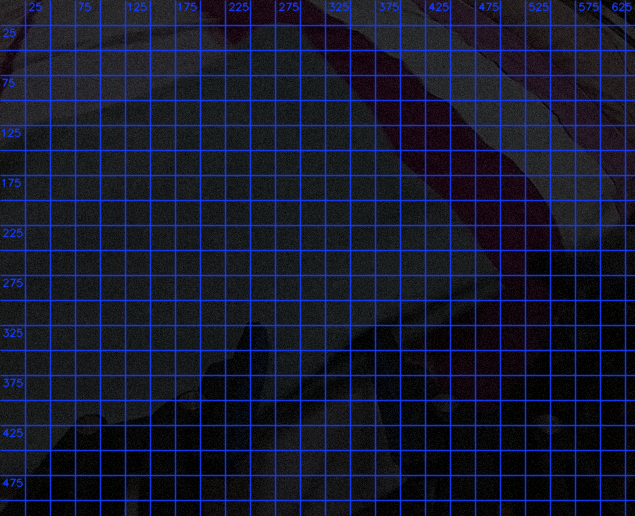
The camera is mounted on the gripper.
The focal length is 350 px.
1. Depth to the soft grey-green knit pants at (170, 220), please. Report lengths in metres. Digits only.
0.138
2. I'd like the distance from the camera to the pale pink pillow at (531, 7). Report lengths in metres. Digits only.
0.691
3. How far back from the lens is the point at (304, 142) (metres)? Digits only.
0.173
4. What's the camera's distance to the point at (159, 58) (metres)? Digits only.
0.232
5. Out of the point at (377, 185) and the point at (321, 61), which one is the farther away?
point at (321, 61)
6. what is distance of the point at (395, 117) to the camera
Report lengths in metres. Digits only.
0.253
